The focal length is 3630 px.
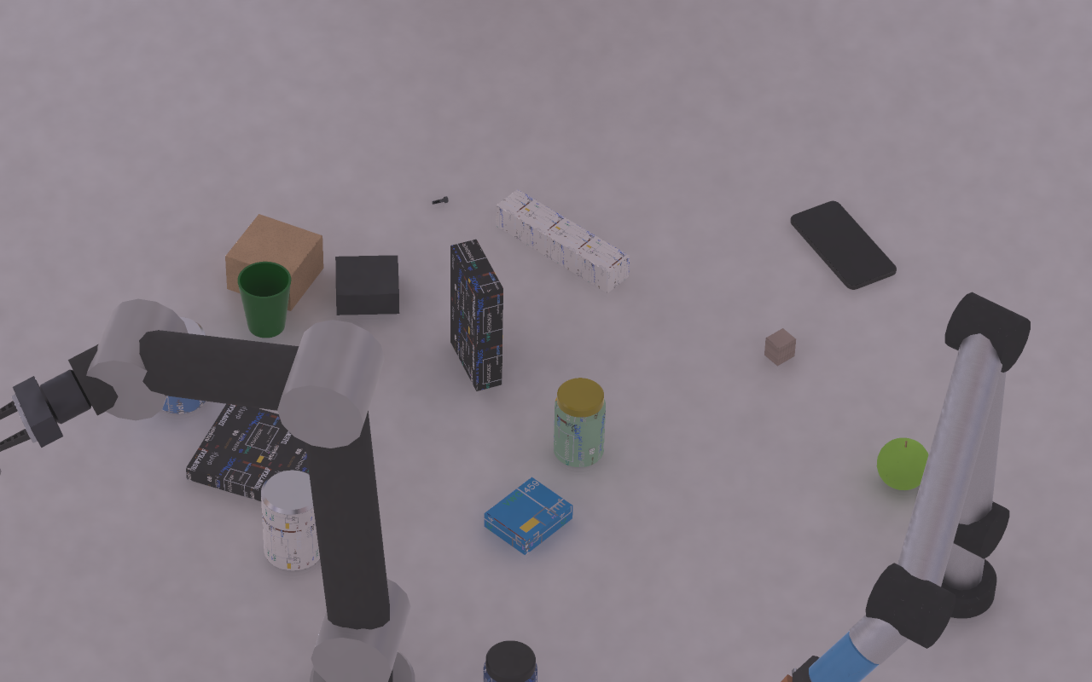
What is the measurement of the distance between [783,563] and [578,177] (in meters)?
0.75

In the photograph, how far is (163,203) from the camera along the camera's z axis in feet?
16.16

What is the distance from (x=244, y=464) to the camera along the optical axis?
4.55 m

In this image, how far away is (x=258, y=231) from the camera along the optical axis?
4.80 m

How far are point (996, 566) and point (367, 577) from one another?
0.84 m

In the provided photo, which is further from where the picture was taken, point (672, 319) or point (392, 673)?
point (672, 319)

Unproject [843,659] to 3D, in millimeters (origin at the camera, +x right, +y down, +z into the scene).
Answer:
(322, 345, 3930)

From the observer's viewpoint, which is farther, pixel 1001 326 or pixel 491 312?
pixel 491 312

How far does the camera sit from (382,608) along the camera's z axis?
4.17 metres

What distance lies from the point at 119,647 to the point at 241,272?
0.59m

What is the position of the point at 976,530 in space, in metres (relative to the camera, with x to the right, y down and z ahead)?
(0.512, 0.226, 4.315)

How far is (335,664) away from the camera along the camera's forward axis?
13.768 feet

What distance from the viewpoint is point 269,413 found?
4615 millimetres

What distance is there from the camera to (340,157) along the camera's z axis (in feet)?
16.40

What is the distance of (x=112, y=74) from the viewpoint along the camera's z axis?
5115mm

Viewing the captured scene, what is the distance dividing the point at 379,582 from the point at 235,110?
113.0 centimetres

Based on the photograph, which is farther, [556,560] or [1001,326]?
[556,560]

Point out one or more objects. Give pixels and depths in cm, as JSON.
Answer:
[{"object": "block", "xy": [780, 347], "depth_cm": 470.1}, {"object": "box", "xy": [278, 250], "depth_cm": 477.4}]
